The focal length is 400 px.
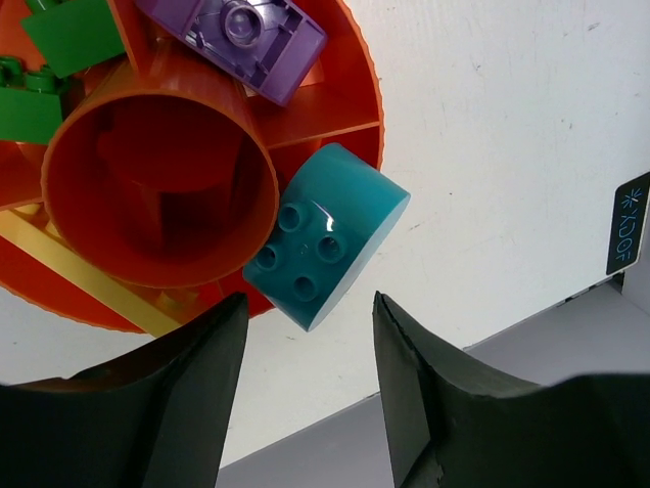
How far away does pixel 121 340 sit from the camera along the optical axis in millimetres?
284

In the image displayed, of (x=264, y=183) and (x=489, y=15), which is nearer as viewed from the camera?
(x=264, y=183)

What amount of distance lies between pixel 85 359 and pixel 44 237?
187 mm

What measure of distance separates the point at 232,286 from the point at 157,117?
68 millimetres

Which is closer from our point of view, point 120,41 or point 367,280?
point 120,41

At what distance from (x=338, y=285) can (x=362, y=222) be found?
23 millimetres

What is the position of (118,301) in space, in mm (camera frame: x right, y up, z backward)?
(-74, -21, -142)

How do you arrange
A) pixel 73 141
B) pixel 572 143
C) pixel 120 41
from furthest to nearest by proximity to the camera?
pixel 572 143 → pixel 120 41 → pixel 73 141

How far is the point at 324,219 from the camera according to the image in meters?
0.127

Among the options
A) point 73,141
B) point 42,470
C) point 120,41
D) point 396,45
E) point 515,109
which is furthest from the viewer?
point 515,109

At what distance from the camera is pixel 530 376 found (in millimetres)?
410

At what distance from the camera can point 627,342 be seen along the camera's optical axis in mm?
402

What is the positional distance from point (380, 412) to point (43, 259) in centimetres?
37.8

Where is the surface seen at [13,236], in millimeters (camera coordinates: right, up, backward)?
(-107, 2, -136)

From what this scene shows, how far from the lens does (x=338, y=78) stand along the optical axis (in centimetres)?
15.3

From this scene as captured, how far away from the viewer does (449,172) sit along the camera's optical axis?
0.277 metres

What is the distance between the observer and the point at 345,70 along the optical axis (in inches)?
5.70

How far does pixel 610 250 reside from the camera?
373mm

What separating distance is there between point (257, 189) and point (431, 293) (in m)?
0.247

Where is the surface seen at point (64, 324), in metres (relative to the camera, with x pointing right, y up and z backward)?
(-0.174, -0.054, -0.265)

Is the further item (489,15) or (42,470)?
(489,15)

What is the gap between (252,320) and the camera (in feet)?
1.004

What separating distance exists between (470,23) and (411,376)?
0.218 m
